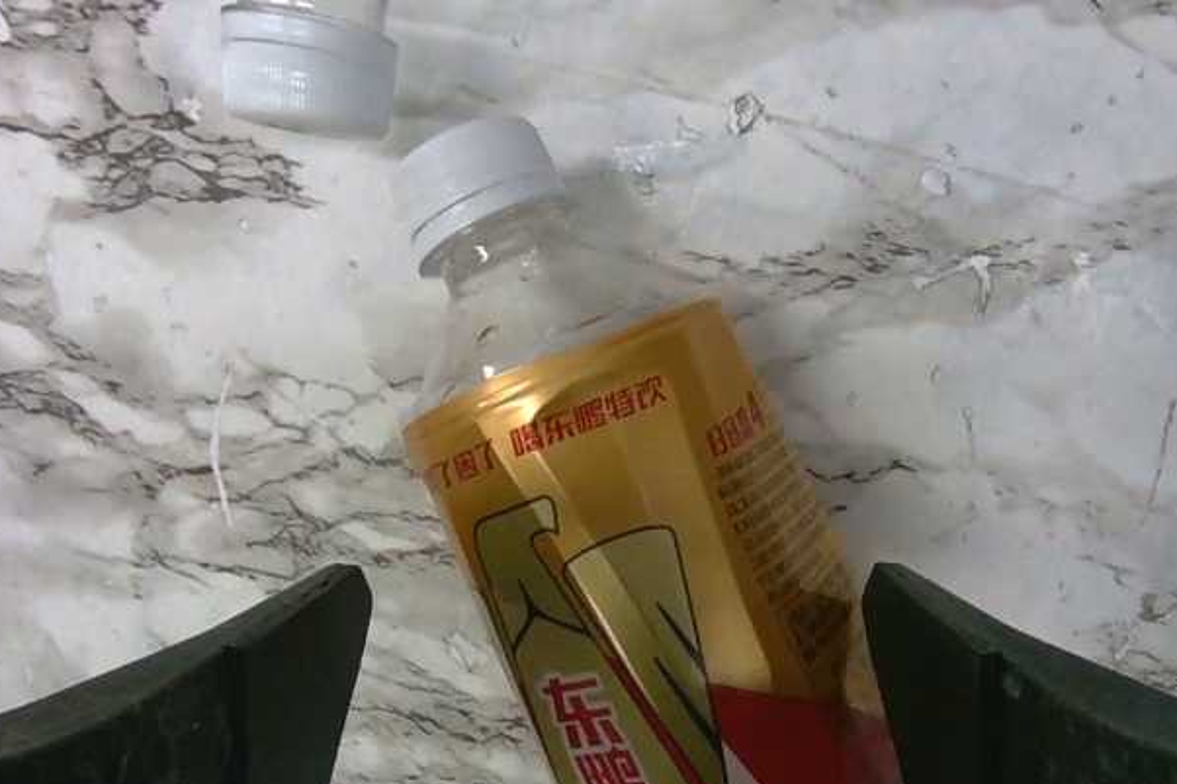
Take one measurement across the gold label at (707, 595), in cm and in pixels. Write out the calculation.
True size ≈ 6.0 cm
Endpoints: (515, 681), (835, 539)
Size in pixels = √((835 − 515)² + (681 − 539)²) = 350 px
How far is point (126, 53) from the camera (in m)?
0.20
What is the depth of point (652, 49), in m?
0.18
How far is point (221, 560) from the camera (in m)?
0.23
